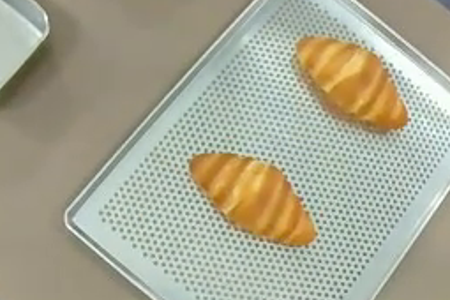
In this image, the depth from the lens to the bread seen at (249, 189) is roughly 24.7 inches.
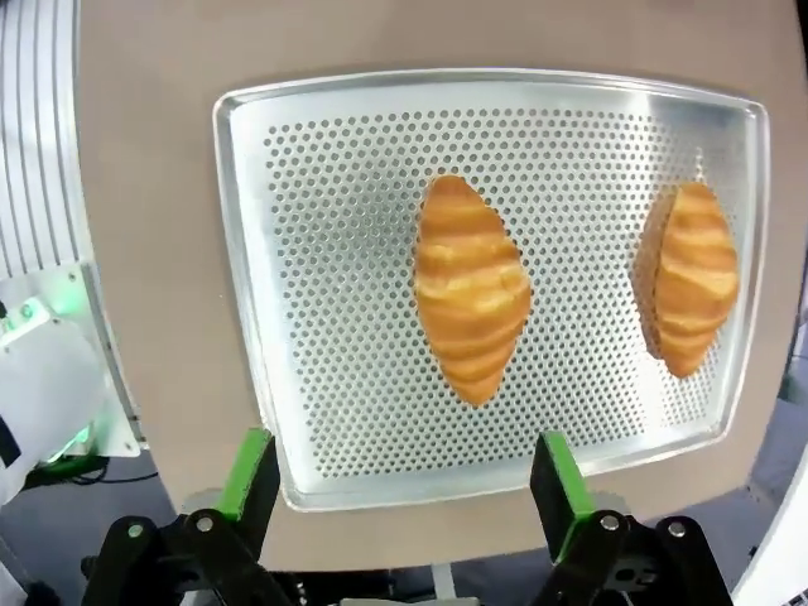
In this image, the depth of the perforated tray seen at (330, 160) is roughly 10.5 inches.
